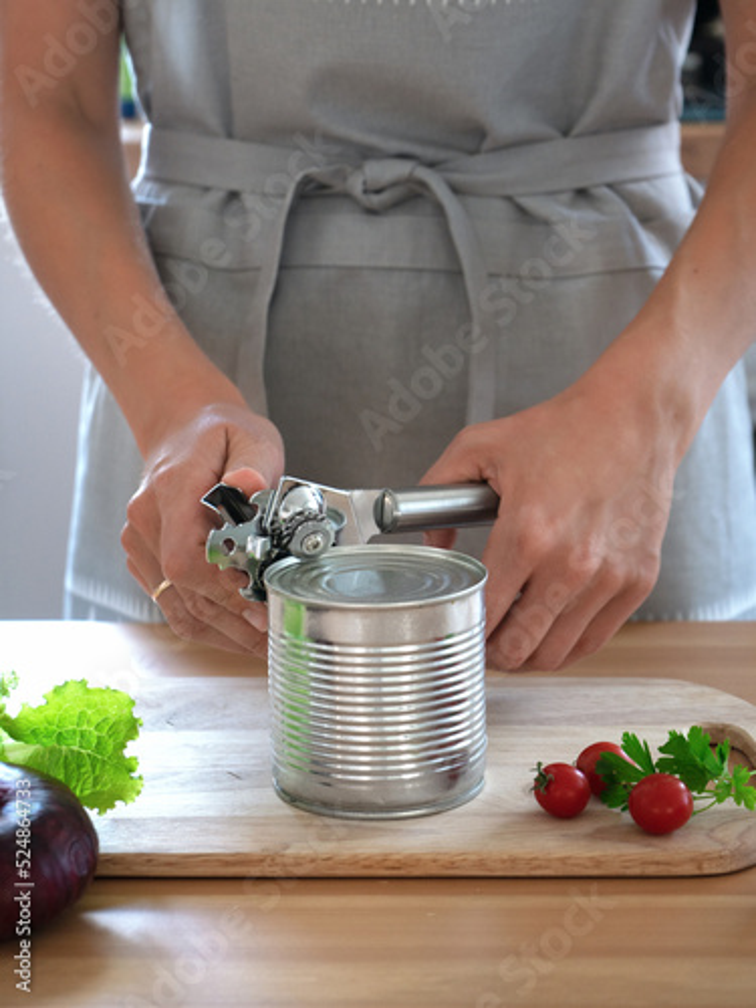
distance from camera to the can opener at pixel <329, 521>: 884 millimetres
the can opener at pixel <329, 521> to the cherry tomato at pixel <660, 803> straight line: 178 millimetres
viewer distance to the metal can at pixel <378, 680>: 825 millimetres
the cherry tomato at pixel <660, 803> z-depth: 835 millimetres
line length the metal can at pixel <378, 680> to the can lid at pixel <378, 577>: 60 millimetres
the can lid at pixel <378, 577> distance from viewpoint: 872 millimetres
